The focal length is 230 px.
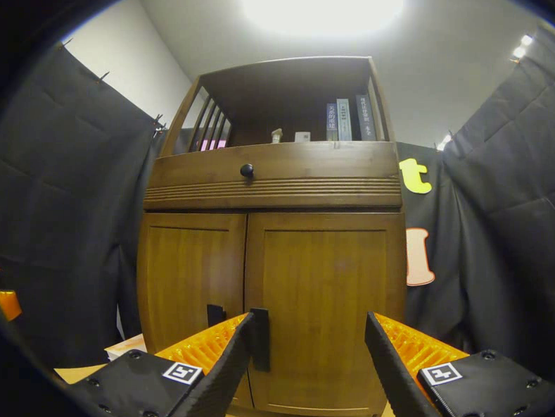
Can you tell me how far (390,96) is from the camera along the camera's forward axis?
1579mm

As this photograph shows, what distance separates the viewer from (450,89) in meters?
1.227

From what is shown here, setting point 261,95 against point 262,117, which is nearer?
point 261,95

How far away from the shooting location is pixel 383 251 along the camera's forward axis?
1.076 feet

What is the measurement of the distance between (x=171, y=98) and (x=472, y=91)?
2.655 m

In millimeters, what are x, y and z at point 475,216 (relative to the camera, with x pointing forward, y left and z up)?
(791, -949, -29)

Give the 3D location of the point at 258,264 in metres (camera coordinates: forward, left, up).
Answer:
(0.373, 0.034, -0.107)

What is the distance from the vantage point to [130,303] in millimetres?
927

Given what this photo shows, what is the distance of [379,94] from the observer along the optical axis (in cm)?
46.9

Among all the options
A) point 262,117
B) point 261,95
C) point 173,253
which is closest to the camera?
point 173,253

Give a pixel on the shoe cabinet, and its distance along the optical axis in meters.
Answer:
(273, 258), 0.370 meters

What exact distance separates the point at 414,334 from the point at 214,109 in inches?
36.67

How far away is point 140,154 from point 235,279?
1.190 metres

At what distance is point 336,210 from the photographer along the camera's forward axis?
375mm

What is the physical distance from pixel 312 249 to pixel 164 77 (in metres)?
2.268

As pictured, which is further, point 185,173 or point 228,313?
point 185,173

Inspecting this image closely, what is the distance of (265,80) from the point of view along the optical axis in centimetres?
67.0

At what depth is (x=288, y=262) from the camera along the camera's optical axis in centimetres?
36.2
